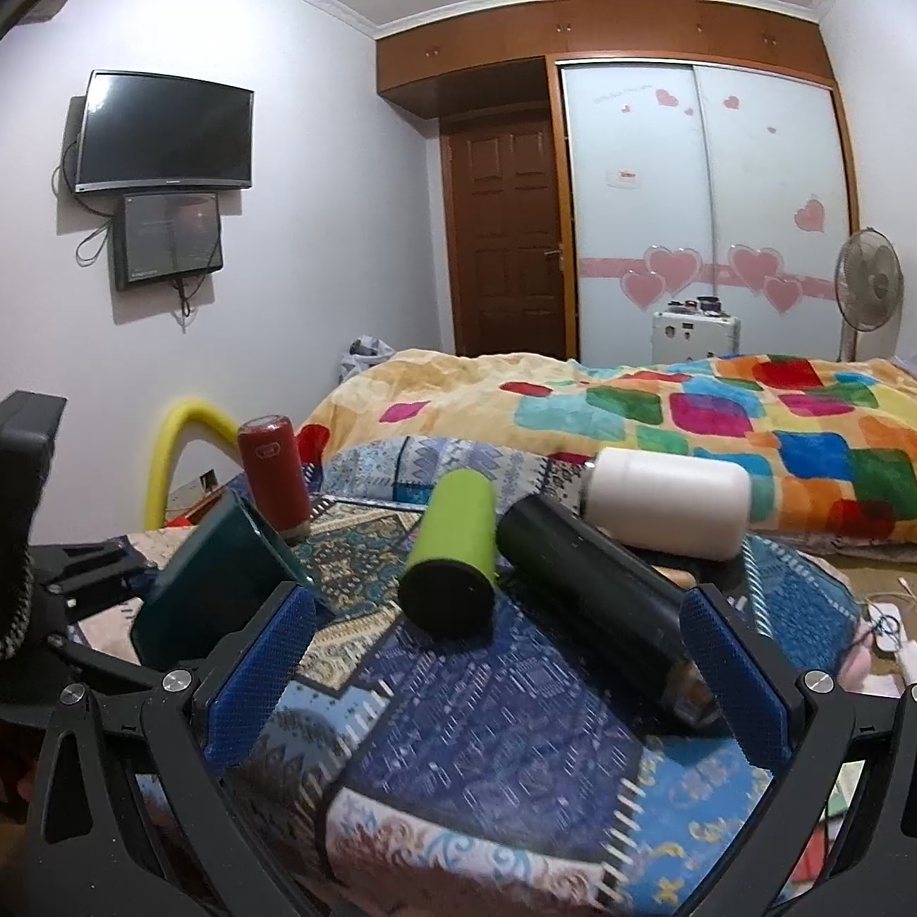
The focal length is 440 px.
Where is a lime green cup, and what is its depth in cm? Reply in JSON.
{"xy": [452, 558], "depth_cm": 26.4}
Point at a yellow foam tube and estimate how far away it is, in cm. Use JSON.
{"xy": [162, 453], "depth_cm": 105.8}
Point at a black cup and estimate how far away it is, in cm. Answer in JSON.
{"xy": [600, 614], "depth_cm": 23.3}
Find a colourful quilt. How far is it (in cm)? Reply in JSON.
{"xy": [720, 424], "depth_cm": 71.5}
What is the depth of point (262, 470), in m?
0.372
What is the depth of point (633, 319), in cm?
200.0
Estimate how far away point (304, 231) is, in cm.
156.9
